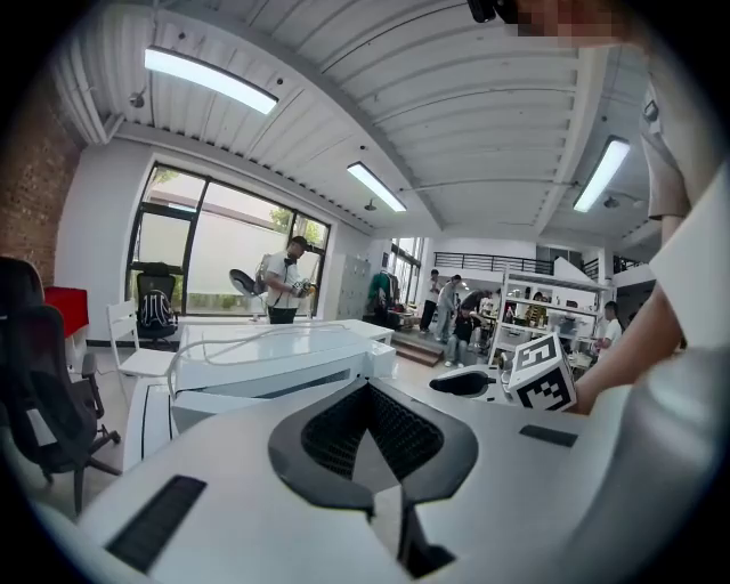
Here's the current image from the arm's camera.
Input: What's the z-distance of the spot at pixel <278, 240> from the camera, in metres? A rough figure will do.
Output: I'd estimate 3.2 meters.
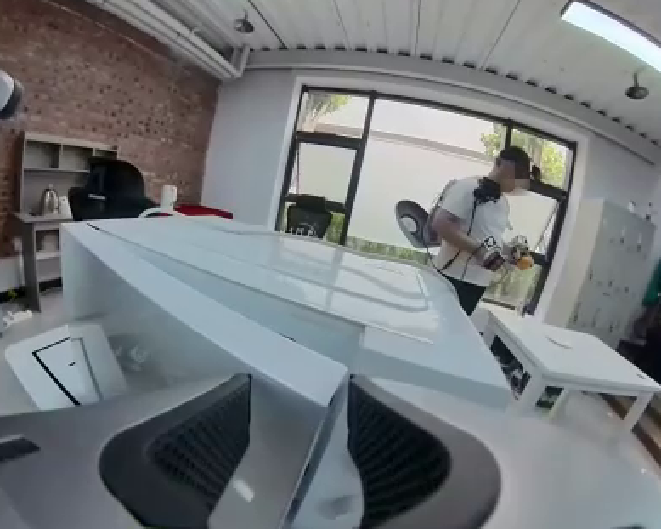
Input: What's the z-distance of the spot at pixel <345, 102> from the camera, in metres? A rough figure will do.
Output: I'd estimate 3.0 meters.
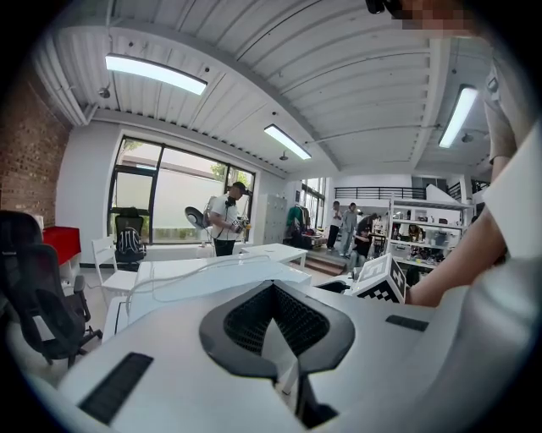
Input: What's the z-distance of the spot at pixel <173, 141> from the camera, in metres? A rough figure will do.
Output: I'd estimate 2.1 meters.
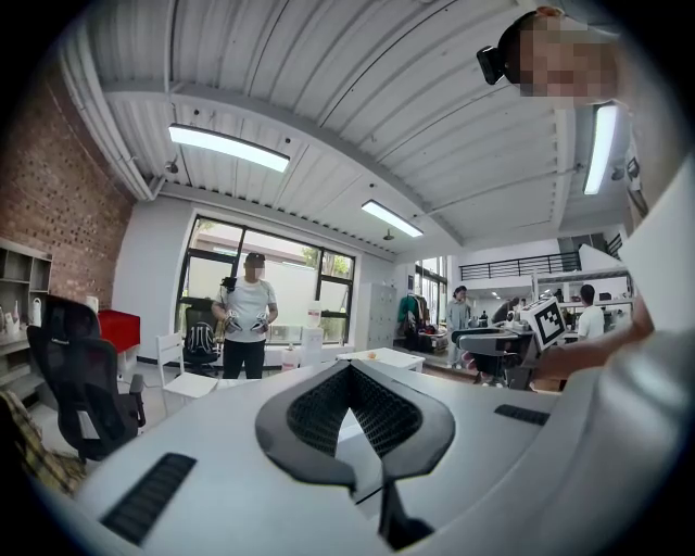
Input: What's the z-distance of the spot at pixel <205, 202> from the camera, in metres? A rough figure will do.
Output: I'd estimate 2.1 meters.
